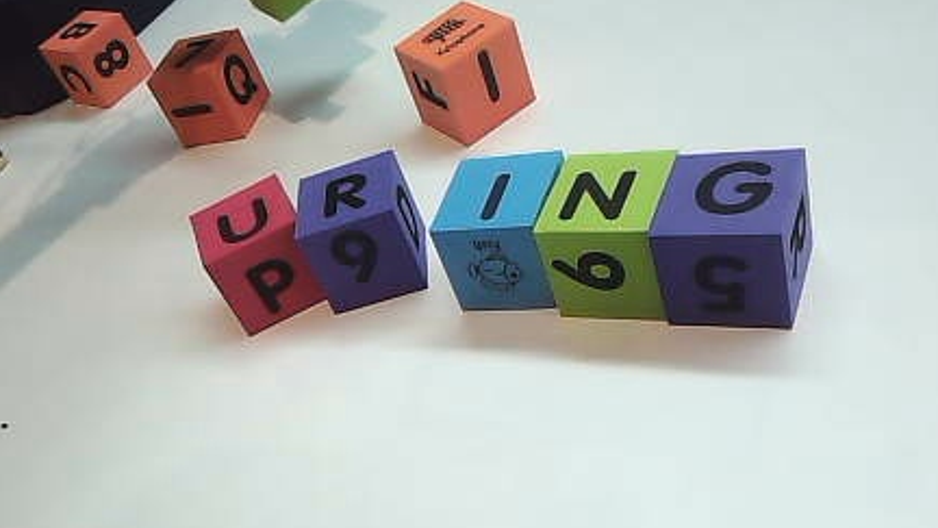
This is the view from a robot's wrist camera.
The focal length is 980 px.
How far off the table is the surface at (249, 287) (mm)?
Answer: 28 millimetres
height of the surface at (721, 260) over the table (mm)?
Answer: 37 millimetres
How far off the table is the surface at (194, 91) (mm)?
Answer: 39 millimetres
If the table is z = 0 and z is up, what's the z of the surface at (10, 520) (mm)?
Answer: 0 millimetres
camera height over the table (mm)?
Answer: 307 millimetres
